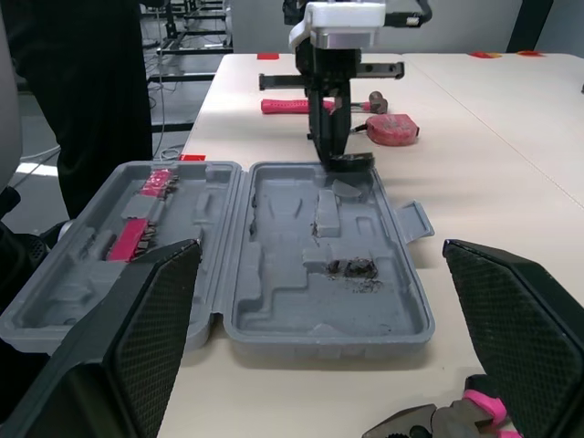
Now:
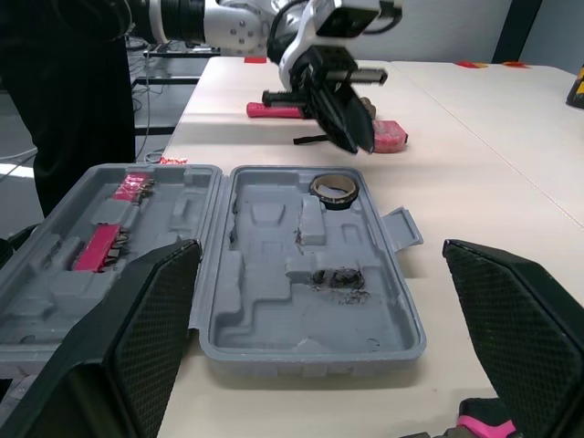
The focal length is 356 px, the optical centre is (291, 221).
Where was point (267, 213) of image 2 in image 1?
[285, 206]
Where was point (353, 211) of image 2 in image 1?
[367, 204]
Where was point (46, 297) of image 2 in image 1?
[85, 285]
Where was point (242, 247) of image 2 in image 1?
[261, 239]
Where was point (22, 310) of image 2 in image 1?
[64, 296]
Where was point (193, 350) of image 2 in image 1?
[217, 333]
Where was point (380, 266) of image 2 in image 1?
[393, 257]
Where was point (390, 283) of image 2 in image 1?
[401, 273]
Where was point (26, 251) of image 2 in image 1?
[65, 242]
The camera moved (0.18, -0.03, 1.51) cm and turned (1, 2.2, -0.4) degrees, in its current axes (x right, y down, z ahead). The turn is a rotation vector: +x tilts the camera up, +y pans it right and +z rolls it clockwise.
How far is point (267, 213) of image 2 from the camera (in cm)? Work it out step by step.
Same point in image 1: (285, 206)
Lens distortion: small
Without the rotation = (285, 206) rotated by (-1, -2.2, 0.4) degrees = (271, 212)
Parallax in x = 271 − 267 = 4 px, too small to triangulate
Depth ≈ 29.6 cm
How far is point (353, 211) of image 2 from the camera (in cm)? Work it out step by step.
Same point in image 1: (367, 204)
Lens distortion: small
Without the rotation = (367, 204) rotated by (-1, -2.2, 0.4) degrees = (353, 211)
Parallax in x = 353 − 353 = 0 px, too small to triangulate
Depth ≈ 29.7 cm
